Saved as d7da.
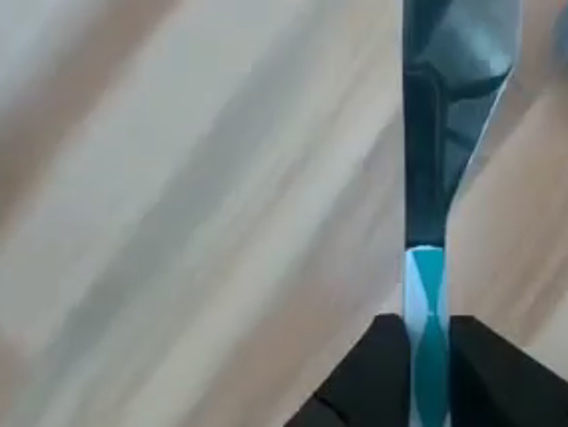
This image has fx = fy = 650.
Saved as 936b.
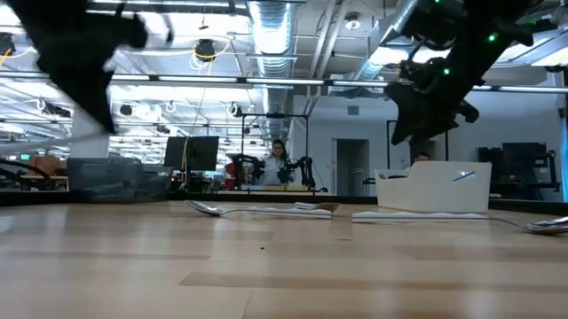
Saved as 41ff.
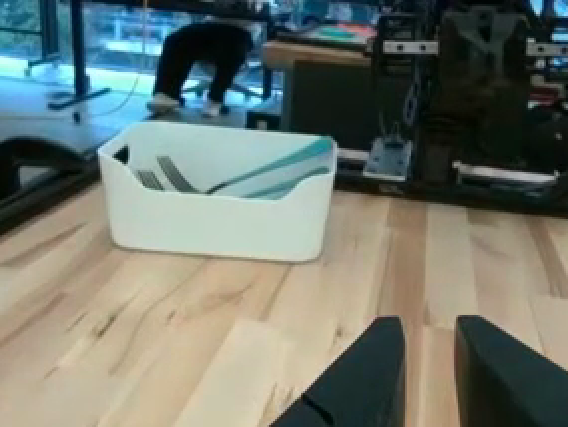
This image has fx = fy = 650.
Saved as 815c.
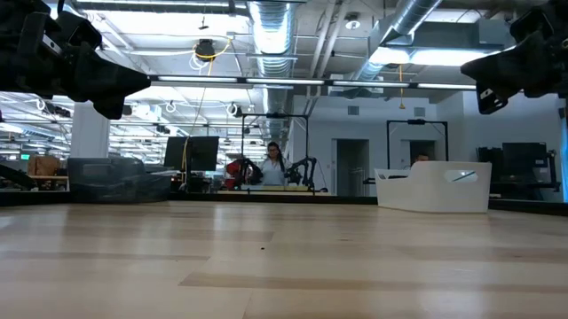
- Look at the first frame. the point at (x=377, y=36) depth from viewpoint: 8.7in
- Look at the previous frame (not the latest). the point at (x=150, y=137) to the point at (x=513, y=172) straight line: 17.5in
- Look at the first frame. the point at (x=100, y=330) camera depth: 9.2in
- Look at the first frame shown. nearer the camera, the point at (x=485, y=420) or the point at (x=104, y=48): the point at (x=485, y=420)
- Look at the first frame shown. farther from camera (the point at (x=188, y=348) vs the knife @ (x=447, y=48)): the point at (x=188, y=348)
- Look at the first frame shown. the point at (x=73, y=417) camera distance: 9.1in
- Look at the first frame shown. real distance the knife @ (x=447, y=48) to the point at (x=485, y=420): 2.3in
